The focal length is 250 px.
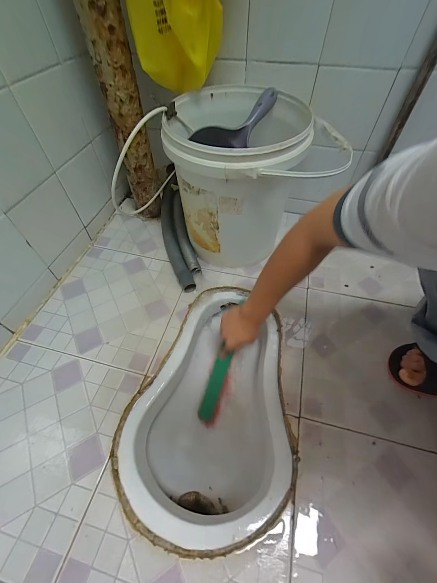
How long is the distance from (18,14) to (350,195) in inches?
27.47

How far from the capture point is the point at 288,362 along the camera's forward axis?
51.1 cm

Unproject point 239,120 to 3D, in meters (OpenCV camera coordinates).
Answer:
(0.052, -0.423, 0.616)

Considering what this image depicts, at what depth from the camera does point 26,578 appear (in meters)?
0.33

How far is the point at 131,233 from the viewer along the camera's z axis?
728mm

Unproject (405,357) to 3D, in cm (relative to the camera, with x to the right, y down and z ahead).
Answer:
(36.6, 13.0, 48.8)

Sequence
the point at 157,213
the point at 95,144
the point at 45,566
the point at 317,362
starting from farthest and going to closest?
the point at 157,213, the point at 95,144, the point at 317,362, the point at 45,566

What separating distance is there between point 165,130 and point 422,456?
0.71m

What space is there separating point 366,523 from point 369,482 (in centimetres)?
5.2

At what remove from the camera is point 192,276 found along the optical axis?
616 mm

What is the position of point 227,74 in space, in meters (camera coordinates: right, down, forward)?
(0.021, -0.527, 0.605)

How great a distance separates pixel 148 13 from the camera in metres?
0.45

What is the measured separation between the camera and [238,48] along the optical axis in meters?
0.59

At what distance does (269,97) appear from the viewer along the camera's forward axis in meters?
0.52

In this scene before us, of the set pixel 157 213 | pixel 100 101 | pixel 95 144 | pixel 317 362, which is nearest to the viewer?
pixel 317 362

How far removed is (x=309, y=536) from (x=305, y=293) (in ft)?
1.42

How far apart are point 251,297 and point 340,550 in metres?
0.38

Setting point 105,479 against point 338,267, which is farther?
point 338,267

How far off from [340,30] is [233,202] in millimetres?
451

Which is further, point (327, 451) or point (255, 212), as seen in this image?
point (255, 212)

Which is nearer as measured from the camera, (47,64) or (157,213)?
(47,64)

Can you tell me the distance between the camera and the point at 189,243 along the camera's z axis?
673 mm

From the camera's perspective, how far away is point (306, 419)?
44.8 centimetres
